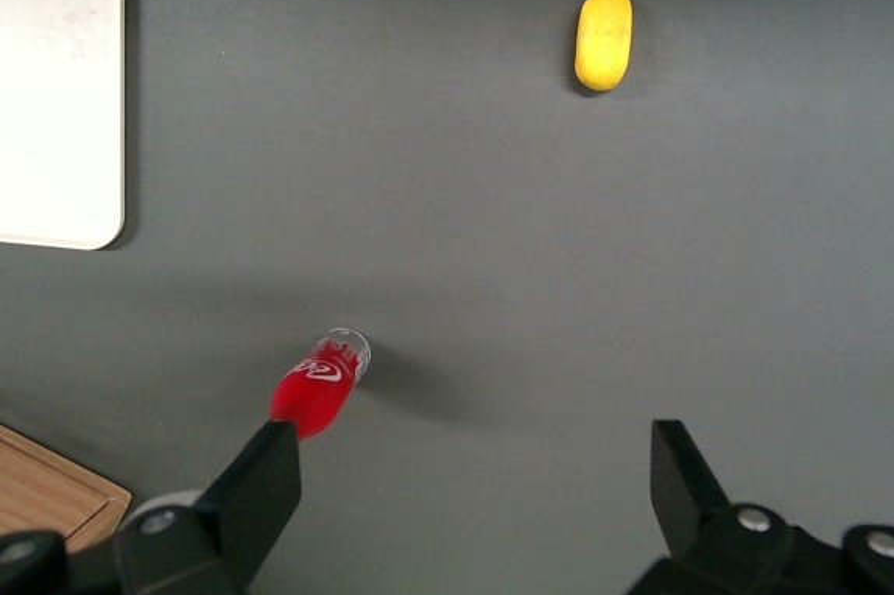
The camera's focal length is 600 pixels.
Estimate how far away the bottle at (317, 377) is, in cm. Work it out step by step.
Real size ≈ 4.7 cm
Edges: (299, 364), (345, 398)
Apparent size = √((345 − 299)² + (398 − 364)²) = 57 px
Distance = focal length × real size / apparent size = 600 × 4.7 / 57 = 49.5 cm
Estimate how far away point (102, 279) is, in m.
0.572
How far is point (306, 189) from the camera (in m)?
0.561
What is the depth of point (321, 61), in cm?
54.3
